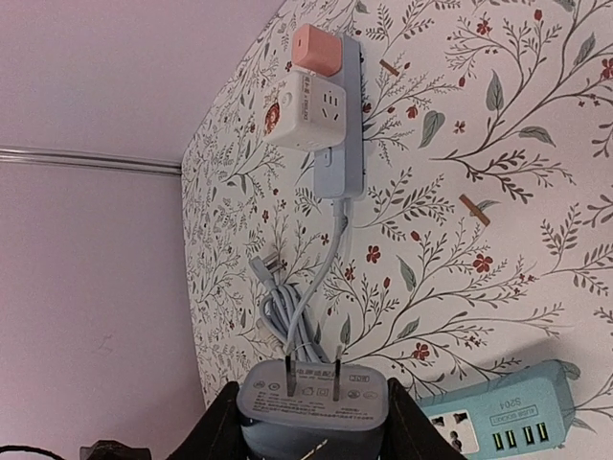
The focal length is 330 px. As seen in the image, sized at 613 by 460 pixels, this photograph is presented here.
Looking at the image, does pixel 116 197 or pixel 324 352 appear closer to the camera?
pixel 324 352

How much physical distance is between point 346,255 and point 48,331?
2.196 ft

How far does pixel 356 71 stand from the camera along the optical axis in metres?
0.301

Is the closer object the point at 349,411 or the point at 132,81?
the point at 349,411

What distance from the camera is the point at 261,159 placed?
465 millimetres

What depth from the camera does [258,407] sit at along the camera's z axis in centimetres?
7.5

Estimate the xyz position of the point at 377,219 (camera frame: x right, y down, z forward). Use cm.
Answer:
(6.2, -0.7, 28.6)

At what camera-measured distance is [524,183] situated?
182 mm

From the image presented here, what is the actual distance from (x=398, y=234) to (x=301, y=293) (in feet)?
0.496

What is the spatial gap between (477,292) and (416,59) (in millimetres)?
201

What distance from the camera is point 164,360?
0.672m

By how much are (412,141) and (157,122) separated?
621 millimetres

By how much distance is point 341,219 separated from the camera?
307 mm

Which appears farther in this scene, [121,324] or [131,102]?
[121,324]

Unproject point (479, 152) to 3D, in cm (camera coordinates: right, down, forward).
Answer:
(12.4, -5.4, 20.9)

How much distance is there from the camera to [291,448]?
76 millimetres

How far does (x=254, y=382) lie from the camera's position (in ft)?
0.270

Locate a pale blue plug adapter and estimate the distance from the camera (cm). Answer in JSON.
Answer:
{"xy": [312, 402], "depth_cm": 7.7}
